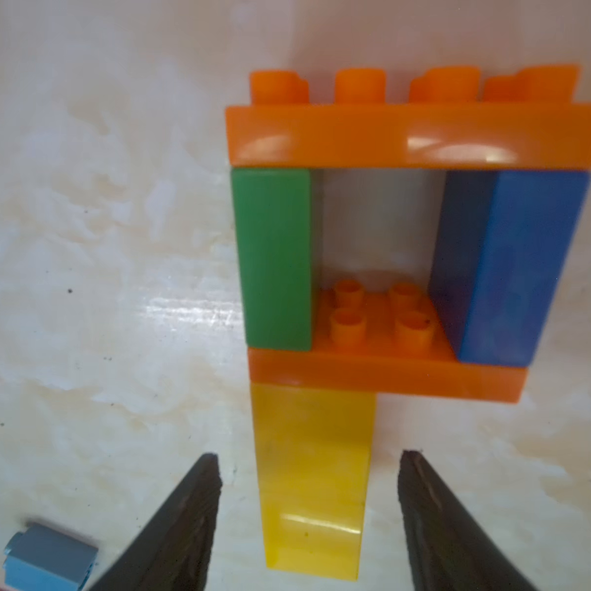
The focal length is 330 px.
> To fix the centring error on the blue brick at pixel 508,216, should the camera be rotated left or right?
Right.
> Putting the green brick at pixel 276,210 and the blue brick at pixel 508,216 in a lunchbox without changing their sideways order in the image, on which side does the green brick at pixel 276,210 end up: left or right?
Left.
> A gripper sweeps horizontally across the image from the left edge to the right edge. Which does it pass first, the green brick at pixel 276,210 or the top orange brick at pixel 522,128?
The green brick.
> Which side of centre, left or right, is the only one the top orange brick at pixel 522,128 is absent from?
Left.
